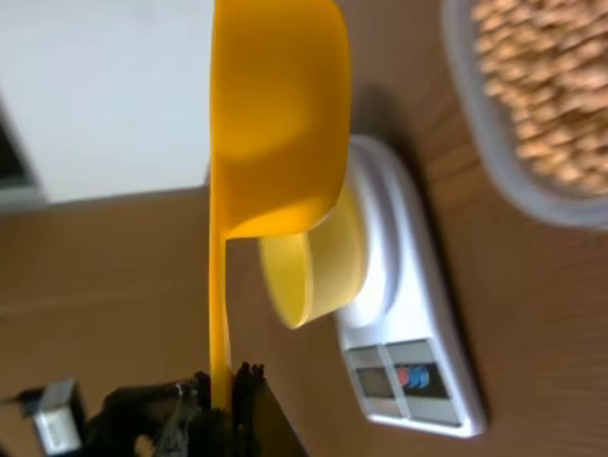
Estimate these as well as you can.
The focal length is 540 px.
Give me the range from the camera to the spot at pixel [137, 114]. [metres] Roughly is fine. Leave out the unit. 0.84
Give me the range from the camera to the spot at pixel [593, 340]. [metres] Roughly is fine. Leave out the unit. 0.27
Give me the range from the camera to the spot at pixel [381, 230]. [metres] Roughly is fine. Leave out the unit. 0.36
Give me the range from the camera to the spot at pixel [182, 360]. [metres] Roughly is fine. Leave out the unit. 1.10
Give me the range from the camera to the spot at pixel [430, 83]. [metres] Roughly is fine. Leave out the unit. 0.35
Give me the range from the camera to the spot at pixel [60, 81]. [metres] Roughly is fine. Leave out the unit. 0.71
